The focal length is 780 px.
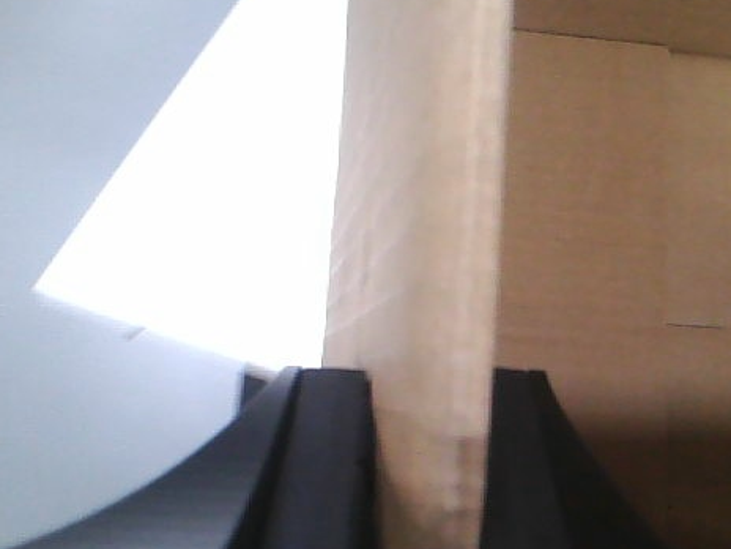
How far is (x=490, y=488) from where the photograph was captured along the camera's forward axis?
0.275 ft

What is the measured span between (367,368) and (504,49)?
0.050 metres

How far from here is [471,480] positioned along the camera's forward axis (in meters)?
0.078

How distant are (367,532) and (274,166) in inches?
19.96

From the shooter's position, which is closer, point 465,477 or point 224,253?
point 465,477

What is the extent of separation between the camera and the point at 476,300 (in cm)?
7.8

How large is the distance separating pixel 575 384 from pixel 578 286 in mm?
42

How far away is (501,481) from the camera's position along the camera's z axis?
86 millimetres

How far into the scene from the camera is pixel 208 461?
0.086 m

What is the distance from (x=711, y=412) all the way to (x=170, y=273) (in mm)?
390

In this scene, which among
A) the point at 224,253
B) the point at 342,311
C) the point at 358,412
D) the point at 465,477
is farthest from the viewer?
the point at 224,253

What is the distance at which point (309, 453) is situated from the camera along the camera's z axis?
0.309 feet

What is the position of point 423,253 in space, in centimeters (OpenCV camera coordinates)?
(0.7, -0.2, 8.8)

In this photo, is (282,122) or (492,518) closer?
(492,518)

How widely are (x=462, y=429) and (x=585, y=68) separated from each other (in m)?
0.283

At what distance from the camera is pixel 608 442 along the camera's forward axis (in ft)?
1.017

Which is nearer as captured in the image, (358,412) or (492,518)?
(492,518)

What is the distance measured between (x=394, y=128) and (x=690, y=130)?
265 millimetres

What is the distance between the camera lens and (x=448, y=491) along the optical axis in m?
0.079

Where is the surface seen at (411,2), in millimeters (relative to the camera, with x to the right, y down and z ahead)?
(6, -38, 106)

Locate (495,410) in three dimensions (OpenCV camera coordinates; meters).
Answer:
(0.016, 0.017, 0.098)

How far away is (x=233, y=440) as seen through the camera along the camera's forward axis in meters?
0.091

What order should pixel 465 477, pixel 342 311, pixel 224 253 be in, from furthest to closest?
pixel 224 253 > pixel 342 311 > pixel 465 477
